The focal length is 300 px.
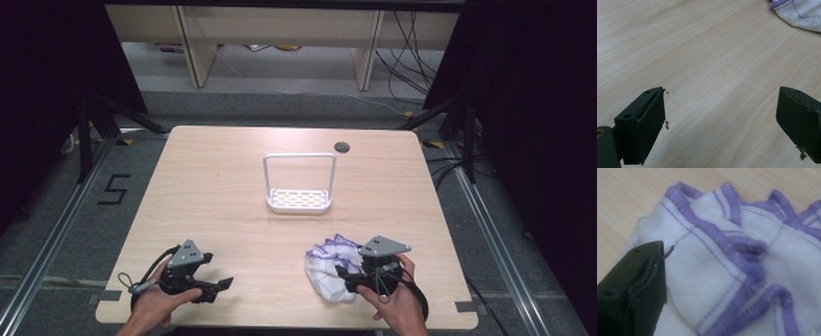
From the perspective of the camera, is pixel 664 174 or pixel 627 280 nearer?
pixel 627 280

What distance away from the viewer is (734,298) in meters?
0.140

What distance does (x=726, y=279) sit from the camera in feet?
0.471

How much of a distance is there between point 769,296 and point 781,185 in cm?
9.7

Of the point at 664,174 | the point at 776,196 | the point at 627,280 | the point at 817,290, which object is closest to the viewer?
the point at 627,280

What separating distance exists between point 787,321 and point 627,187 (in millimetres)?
143

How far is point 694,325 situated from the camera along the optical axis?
0.468ft

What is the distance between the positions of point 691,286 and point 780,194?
95 millimetres

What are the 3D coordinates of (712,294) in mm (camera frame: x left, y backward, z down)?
(-2, -143, 20)

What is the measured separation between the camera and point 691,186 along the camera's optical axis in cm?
20.9

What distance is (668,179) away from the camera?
0.216 meters

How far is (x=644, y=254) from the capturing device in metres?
0.090

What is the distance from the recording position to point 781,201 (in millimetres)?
195

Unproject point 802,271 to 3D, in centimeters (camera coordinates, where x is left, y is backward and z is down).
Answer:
(-5.0, -15.6, 1.0)

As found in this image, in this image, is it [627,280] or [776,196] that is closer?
[627,280]

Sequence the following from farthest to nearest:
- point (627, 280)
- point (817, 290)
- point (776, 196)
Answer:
point (776, 196) → point (817, 290) → point (627, 280)

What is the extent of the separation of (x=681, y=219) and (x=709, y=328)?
58 millimetres

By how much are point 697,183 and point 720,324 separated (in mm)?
111

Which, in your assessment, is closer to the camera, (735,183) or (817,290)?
(817,290)

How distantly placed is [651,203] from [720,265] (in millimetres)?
85

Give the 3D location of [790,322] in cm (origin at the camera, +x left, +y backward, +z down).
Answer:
(-3.9, -14.2, 3.4)

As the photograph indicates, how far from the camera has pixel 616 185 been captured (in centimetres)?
21.6

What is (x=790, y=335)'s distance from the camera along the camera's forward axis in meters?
0.139
